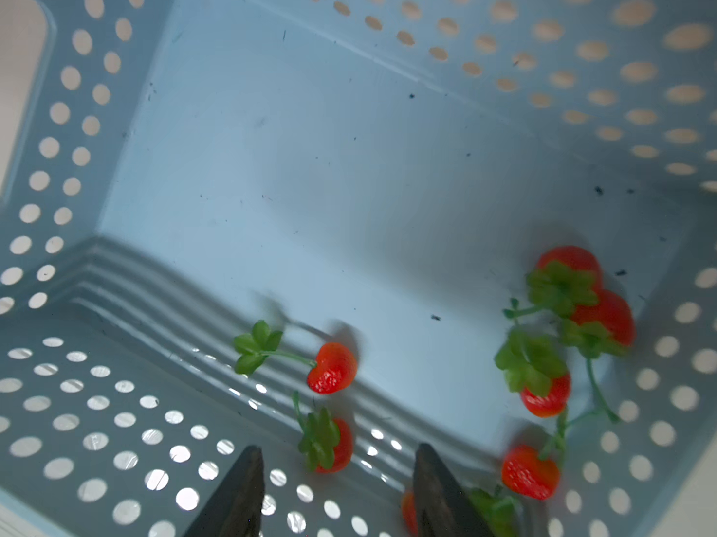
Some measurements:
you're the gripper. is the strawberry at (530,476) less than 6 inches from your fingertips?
Yes.
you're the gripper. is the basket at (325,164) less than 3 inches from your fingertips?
No.
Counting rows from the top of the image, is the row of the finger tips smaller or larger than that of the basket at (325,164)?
Larger.
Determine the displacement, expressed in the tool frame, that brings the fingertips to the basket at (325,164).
Left 0.1 inches, up 2.5 inches, forward 4.3 inches.
